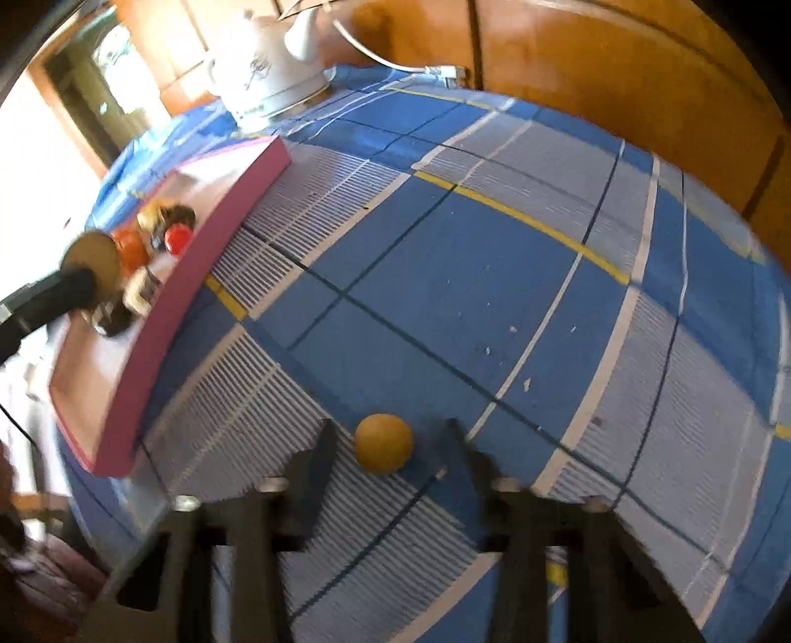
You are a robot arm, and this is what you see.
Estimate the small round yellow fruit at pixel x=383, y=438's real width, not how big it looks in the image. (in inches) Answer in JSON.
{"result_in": 0.9}

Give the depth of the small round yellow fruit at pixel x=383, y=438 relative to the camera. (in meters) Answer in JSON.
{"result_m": 0.109}

